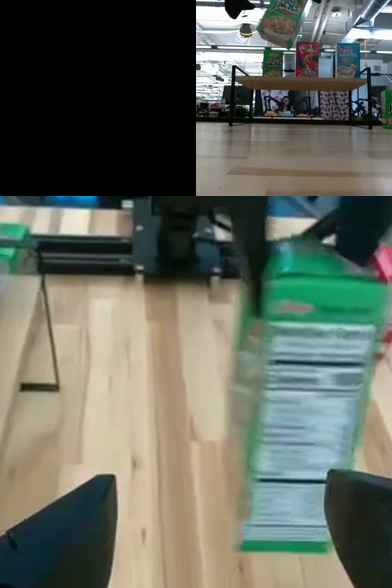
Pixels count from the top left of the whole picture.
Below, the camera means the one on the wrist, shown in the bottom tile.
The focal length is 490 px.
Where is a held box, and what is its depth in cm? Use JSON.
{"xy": [306, 406], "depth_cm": 20.6}
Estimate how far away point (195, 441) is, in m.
0.519
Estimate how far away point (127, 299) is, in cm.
67.5
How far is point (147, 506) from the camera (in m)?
0.463
